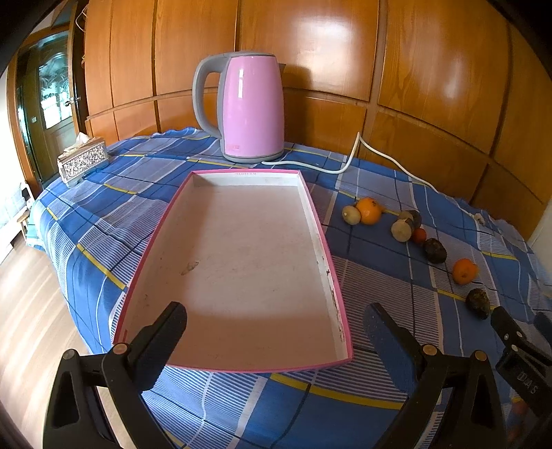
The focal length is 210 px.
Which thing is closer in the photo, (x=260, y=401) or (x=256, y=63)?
(x=260, y=401)

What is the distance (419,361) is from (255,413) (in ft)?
0.450

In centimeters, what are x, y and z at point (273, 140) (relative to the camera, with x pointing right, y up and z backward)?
(-0.1, 21.0, -41.3)

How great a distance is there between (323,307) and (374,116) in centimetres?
49.6

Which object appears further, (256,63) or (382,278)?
(256,63)

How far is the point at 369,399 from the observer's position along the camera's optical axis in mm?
127

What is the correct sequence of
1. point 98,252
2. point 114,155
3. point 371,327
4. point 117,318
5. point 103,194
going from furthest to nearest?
1. point 114,155
2. point 103,194
3. point 98,252
4. point 117,318
5. point 371,327

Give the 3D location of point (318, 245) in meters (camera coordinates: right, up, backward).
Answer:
(0.049, -0.005, -0.228)

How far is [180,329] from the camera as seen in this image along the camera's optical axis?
0.095 metres

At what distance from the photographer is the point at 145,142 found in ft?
2.011

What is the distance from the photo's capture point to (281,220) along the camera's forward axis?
0.934ft

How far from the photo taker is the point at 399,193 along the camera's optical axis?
393 millimetres

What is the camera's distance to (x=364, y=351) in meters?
0.159

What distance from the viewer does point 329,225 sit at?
0.289 m

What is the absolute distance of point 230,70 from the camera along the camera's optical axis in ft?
0.997

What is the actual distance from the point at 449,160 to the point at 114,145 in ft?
3.926

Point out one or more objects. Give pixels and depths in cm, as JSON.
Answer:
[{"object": "blue plaid cloth", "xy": [207, 408], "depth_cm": 13.4}]

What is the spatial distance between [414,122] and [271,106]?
0.364m
